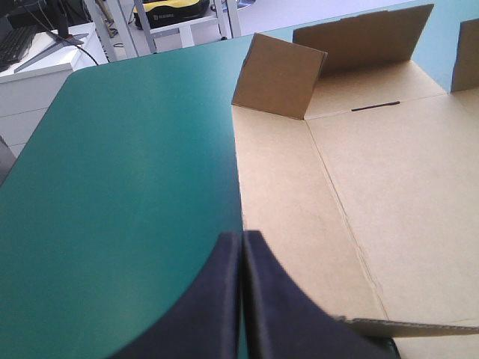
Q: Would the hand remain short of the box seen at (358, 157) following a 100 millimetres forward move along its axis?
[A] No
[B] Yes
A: B
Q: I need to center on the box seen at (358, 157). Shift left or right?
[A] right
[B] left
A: A
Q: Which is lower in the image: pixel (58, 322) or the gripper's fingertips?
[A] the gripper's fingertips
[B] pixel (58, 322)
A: B
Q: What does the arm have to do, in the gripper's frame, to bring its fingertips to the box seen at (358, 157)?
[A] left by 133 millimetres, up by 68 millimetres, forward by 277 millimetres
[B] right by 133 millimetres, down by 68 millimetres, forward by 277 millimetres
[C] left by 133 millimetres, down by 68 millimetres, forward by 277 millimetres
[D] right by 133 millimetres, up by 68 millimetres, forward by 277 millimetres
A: B
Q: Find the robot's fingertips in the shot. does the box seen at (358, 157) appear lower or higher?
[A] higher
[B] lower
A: A
